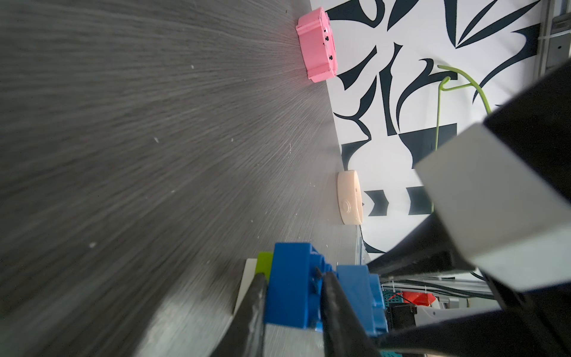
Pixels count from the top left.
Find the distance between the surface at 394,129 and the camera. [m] 0.554
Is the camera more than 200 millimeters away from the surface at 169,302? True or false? False
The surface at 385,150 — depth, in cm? 58.4
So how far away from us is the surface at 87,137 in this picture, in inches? 2.7
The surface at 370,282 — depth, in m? 0.110
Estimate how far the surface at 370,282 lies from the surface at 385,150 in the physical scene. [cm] 54.1
